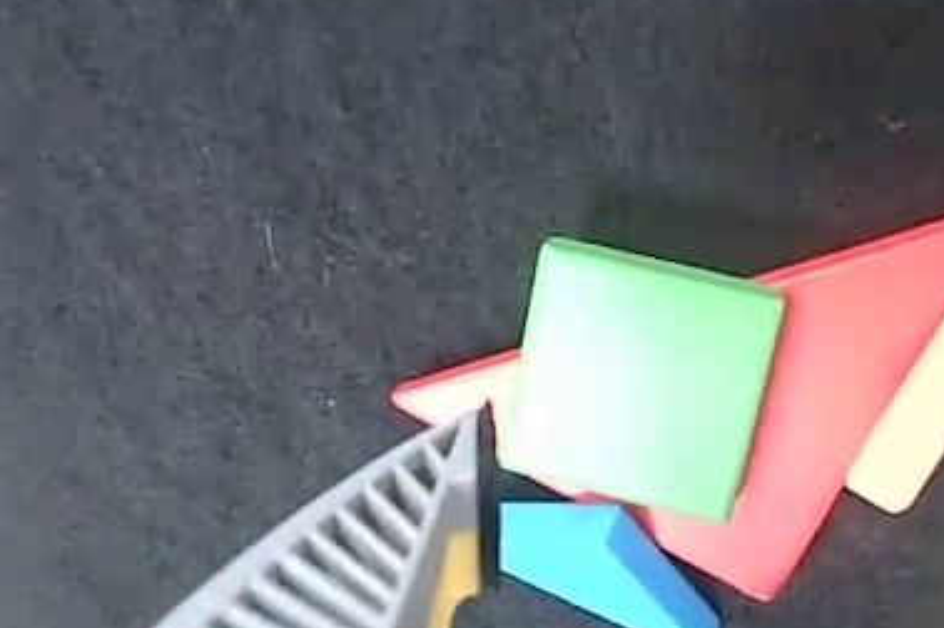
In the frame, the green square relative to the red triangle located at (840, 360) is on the left.
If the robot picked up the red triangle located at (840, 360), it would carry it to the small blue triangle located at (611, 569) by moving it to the left in the frame.
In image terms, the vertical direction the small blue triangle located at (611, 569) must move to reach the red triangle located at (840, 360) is up.
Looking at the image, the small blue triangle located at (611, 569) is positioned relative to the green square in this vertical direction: down.
